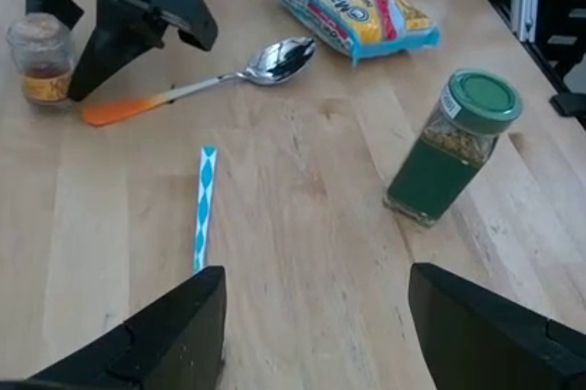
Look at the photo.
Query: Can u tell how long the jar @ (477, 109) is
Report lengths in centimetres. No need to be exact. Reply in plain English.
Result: Probably 11 centimetres.
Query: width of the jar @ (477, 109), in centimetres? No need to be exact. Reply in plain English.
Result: Probably around 4 centimetres.
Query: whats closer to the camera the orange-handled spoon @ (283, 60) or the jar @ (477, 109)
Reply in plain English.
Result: I'd say the jar.
